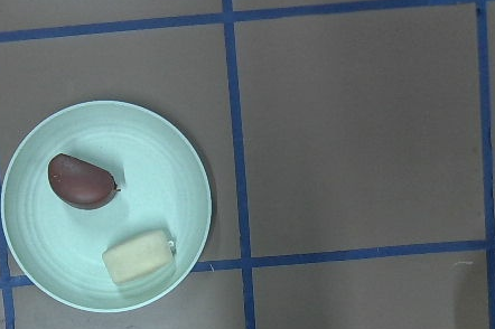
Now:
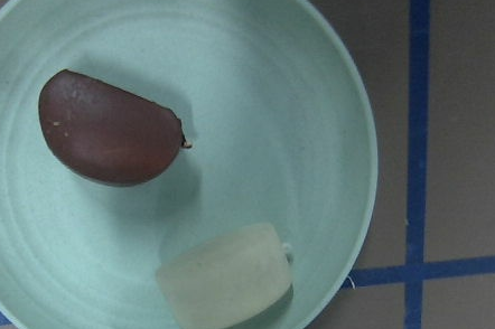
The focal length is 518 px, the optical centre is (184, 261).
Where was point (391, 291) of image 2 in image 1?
[234, 273]
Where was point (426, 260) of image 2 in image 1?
[252, 256]
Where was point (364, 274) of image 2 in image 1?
[218, 263]
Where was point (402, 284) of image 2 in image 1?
[240, 269]
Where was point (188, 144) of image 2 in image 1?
[118, 189]
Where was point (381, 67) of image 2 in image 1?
[219, 156]
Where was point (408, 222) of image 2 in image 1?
[240, 234]
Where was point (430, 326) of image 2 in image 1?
[258, 294]
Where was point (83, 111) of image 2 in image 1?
[68, 171]
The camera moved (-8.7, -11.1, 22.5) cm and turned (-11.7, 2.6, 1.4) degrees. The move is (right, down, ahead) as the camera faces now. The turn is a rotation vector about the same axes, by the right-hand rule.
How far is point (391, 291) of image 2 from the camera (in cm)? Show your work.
In image 1: (234, 273)
Lens distortion: small
Without the rotation = (234, 273) rotated by (11.7, -2.6, -1.4) degrees = (210, 165)
Parallax in x = 210 − 391 = -181 px
Pixels from centre = 210 − 184 = 26 px
Depth = (focal length × move right − pixels from centre × move ahead) ÷ parallax = (518 × (-8.7) − 26 × 22.5) ÷ (-181) = (-4506.6 − 585) ÷ (-181) = -5091.6 ÷ (-181) = 28.1 cm
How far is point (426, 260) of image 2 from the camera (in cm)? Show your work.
In image 1: (252, 256)
Lens distortion: small
Without the rotation = (252, 256) rotated by (11.7, -2.6, -1.4) degrees = (228, 147)
Parallax in x = 228 − 426 = -198 px
Pixels from centre = 228 − 184 = 44 px
Depth = (focal length × move right − pixels from centre × move ahead) ÷ parallax = (518 × (-8.7) − 44 × 22.5) ÷ (-198) = (-4506.6 − 990) ÷ (-198) = -5496.6 ÷ (-198) = 27.8 cm
